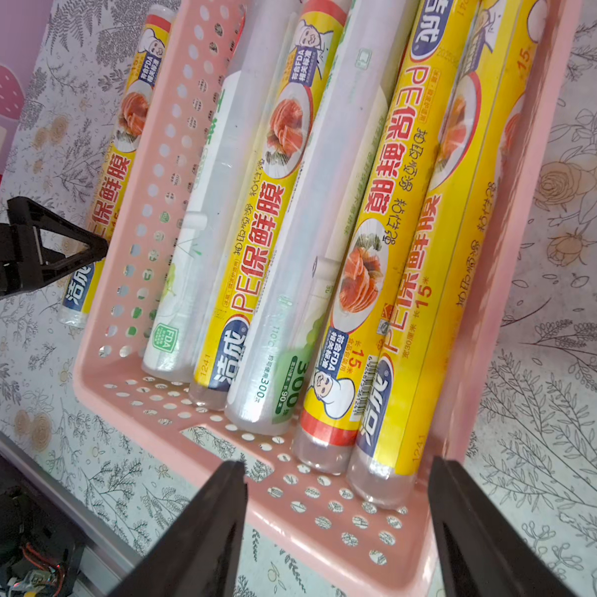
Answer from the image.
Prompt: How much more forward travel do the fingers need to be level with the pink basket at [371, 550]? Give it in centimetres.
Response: about 3.1 cm

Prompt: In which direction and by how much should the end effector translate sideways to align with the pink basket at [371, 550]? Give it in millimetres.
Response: right by 17 mm

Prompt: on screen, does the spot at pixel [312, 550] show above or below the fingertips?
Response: below

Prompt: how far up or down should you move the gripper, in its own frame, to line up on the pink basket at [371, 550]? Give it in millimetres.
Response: down by 88 mm

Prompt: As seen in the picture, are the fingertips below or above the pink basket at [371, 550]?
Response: above

